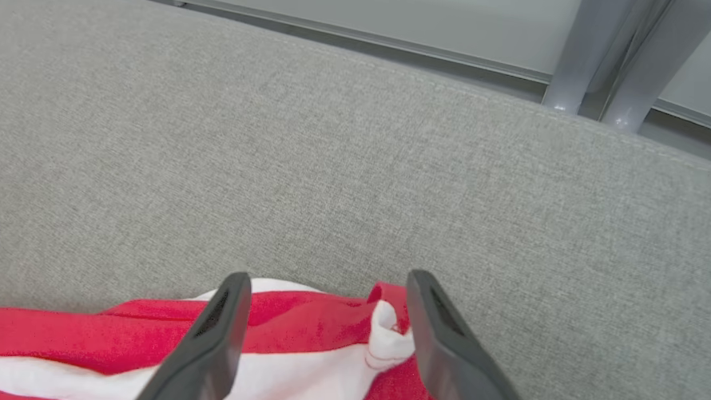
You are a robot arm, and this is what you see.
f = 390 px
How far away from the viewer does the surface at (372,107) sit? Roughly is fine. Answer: 23 centimeters
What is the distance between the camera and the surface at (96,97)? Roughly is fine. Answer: 27 centimeters
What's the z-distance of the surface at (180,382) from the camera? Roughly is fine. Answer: 7 centimeters
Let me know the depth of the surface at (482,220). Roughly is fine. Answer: 20 centimeters
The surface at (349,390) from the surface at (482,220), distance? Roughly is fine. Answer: 10 centimeters
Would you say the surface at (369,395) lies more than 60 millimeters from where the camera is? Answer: yes
